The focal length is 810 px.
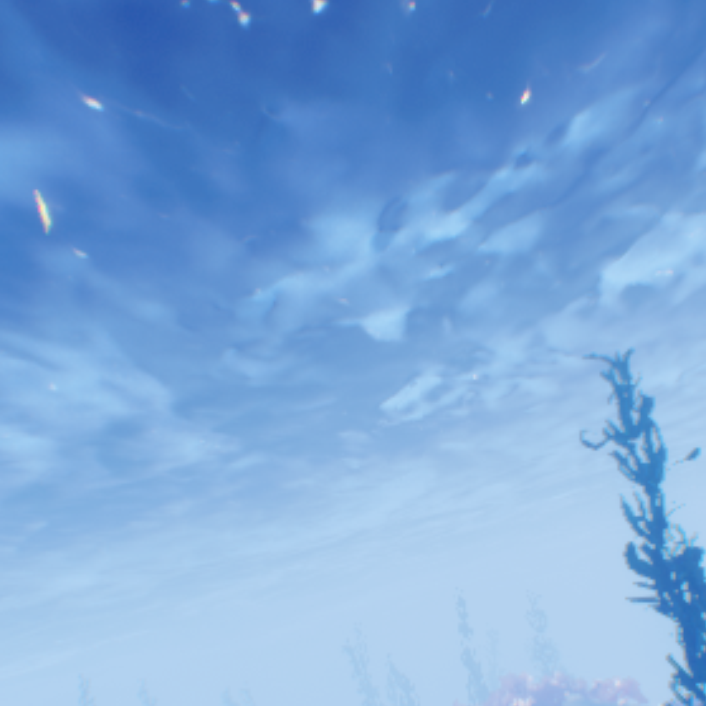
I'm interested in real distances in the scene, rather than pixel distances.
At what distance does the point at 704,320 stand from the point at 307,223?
13425mm

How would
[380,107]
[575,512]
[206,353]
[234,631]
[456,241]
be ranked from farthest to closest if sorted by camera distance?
[234,631] → [575,512] → [206,353] → [456,241] → [380,107]

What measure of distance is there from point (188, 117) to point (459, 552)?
2020 inches

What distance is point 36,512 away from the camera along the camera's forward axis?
23401mm

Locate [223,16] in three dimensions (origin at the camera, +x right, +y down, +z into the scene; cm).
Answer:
(-125, -327, 929)

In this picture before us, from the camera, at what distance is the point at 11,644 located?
45.2 m

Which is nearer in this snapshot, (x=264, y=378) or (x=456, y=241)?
(x=456, y=241)

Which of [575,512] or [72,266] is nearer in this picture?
[72,266]

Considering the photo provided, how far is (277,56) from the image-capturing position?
993cm

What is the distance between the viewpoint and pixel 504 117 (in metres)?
11.8

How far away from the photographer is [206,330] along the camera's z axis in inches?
612

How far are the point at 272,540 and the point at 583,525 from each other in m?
33.7

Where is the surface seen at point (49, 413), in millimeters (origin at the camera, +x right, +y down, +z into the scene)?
(-6158, 1444, 17342)

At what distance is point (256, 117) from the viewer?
1074 centimetres

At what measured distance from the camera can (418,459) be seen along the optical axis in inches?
1119

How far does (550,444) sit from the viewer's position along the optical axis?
3127cm

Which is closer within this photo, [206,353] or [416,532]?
[206,353]

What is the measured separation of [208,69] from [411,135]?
3.00 metres

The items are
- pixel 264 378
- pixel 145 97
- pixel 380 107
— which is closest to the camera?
pixel 145 97

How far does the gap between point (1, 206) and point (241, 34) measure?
3.94 metres

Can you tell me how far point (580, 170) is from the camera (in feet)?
44.3

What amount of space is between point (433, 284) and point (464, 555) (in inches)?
1880

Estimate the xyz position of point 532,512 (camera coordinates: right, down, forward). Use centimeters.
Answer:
(1102, 990, 4755)
